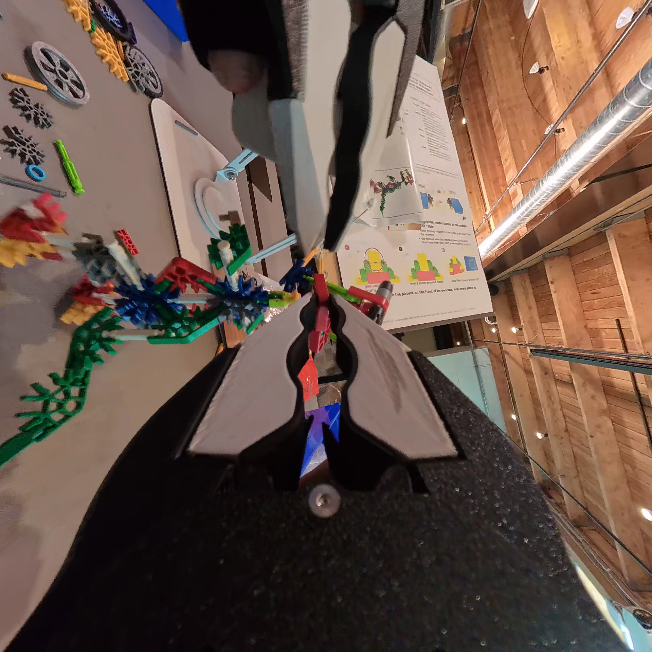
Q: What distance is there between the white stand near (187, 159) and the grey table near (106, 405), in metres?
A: approximately 0.312 m
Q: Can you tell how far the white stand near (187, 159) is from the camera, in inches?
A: approximately 13.9 in
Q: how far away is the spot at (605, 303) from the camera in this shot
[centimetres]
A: approximately 341.7 cm
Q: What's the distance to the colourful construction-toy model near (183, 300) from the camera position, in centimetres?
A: approximately 14.6 cm
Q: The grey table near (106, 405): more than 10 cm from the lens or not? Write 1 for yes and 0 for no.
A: 1
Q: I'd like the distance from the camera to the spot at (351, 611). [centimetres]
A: approximately 3.9 cm
